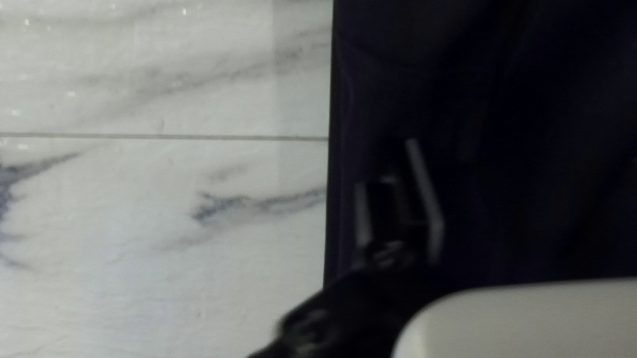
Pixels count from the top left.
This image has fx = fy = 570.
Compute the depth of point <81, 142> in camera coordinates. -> Approx. 19.9 centimeters
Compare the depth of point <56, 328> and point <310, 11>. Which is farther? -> Point <56, 328>
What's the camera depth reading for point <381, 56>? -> Approx. 14.8 centimeters
